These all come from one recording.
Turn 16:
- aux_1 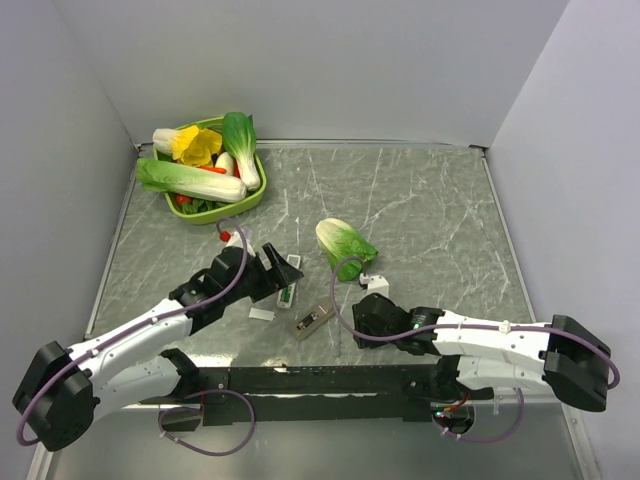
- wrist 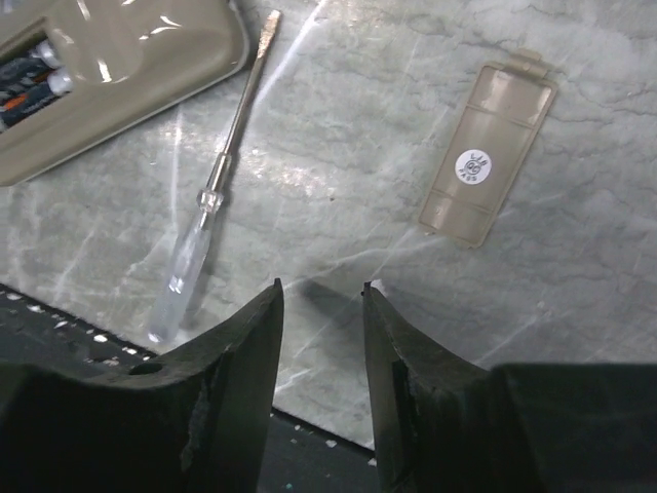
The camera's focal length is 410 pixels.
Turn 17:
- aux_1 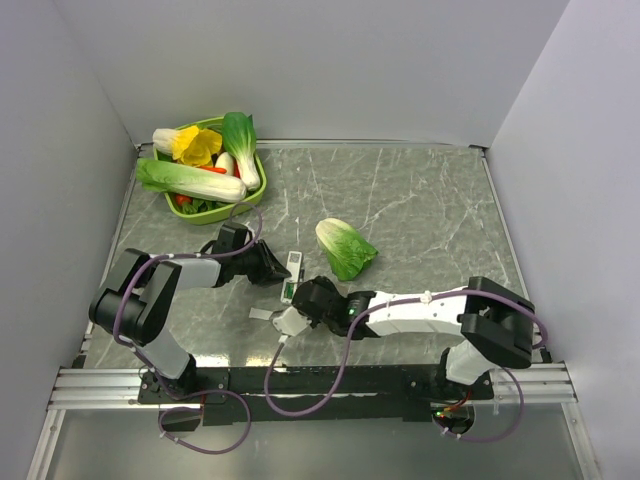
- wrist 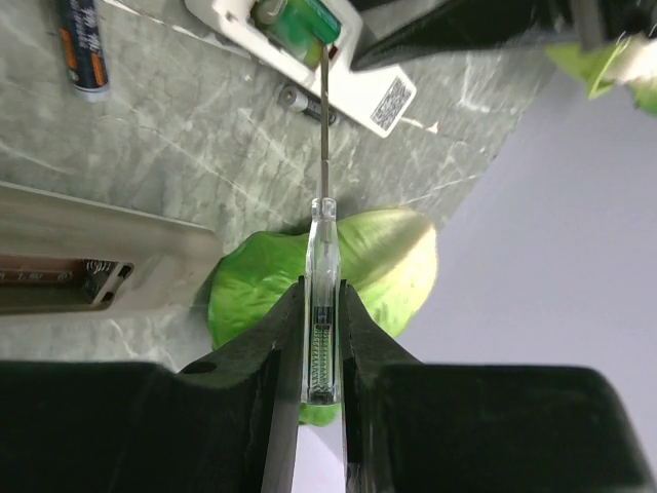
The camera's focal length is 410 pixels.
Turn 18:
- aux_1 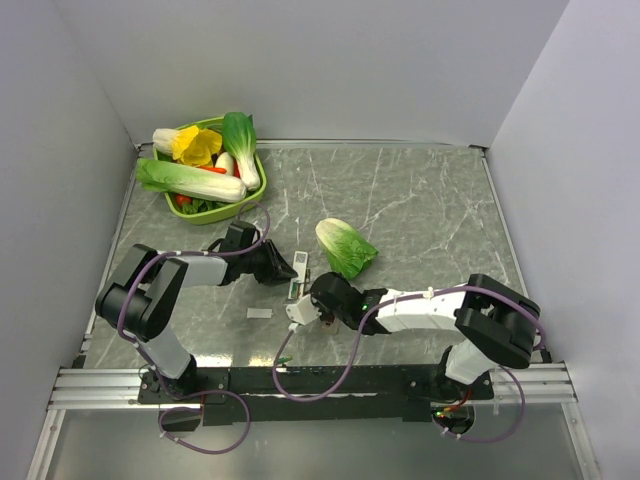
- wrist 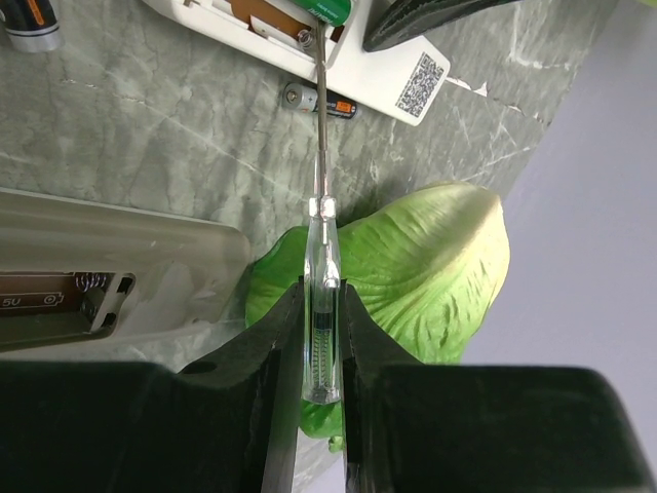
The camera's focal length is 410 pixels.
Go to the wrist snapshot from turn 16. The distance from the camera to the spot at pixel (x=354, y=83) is 135mm.
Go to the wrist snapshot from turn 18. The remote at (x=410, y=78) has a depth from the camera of 178mm.
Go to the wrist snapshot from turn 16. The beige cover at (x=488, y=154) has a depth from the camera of 130mm.
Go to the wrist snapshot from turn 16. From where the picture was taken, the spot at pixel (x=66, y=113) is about 141mm away.
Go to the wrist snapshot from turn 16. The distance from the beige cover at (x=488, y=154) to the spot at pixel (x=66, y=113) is 146mm.
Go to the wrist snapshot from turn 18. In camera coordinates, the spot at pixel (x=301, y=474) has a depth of 538mm.
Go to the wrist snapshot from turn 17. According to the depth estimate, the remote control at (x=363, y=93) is 198mm from the camera.
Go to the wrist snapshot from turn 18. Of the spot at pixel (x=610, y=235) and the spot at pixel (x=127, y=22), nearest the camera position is the spot at pixel (x=127, y=22).
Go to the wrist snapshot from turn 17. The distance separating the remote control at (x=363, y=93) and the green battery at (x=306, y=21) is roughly 60mm.
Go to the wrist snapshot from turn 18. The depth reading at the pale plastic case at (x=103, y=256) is 110mm.
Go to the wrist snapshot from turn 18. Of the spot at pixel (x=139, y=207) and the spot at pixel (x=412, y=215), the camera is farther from the spot at pixel (x=412, y=215).
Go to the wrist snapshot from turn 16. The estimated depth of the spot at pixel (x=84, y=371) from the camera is 204mm.
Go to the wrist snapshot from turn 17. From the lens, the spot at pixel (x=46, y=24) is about 106mm away.
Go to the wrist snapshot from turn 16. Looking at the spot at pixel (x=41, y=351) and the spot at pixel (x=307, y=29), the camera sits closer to the spot at pixel (x=307, y=29).
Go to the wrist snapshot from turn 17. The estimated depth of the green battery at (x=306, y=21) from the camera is 144mm.
